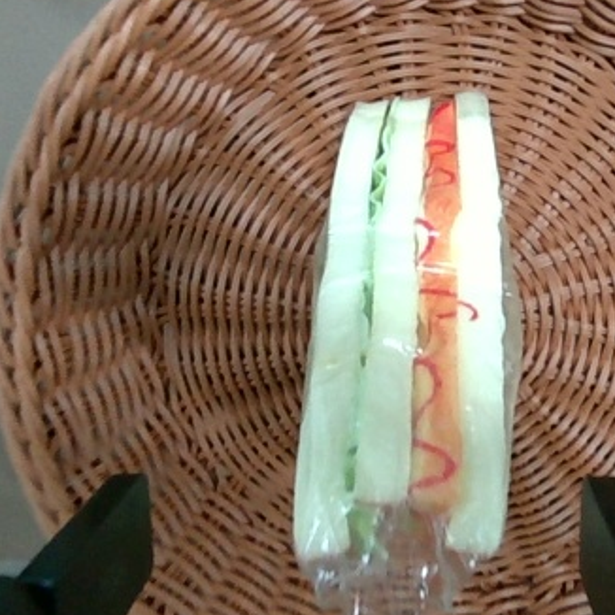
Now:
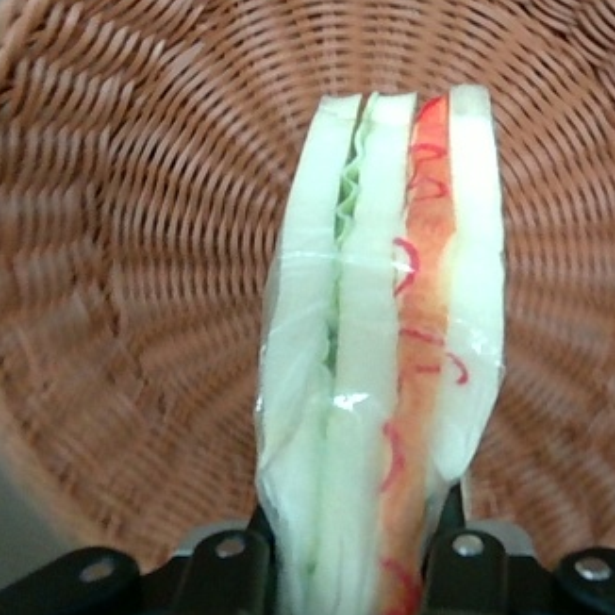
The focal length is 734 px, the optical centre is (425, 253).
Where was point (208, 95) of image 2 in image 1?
[276, 147]
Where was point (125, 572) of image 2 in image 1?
on the gripper
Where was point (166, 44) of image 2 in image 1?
[233, 93]
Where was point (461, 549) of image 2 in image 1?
on the gripper
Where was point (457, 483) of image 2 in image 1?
on the gripper
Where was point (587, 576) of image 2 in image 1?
on the gripper
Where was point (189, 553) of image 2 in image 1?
on the gripper
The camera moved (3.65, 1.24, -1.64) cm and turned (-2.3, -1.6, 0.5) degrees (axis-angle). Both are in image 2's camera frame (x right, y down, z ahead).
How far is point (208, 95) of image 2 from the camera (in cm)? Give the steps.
Same point in image 1: (276, 147)
Lens distortion: small
With the camera's turn undone = (276, 147) rotated by (2.3, 1.6, -0.5) degrees = (295, 119)
Shift in x = 295 − 208 = 87 px
Pixels from centre = 295 − 425 = -130 px
Depth = (focal length × move right − pixels from centre × move ahead) / shift = (734 × 3.65 − (-130) × (-1.64)) / 87 = (2679.1 − 213.2) / 87 = 2465.9 / 87 = 28.3 cm
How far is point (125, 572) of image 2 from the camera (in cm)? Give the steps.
Same point in image 1: it moves with the camera, so can't triangulate
Estimated depth ≈ 11.0 cm
